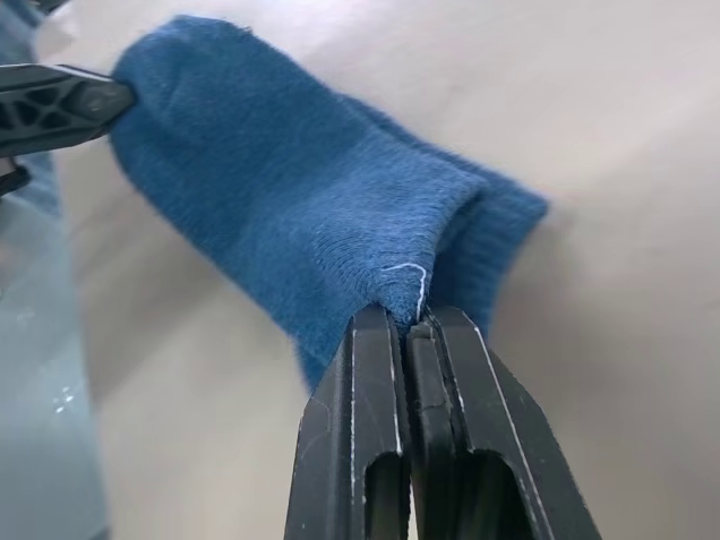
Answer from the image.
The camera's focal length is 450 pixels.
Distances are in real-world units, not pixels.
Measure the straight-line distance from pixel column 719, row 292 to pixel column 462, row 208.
7cm.
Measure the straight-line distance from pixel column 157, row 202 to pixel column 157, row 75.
5cm.
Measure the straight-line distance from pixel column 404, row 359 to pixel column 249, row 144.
11cm.
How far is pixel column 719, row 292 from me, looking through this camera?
12cm.
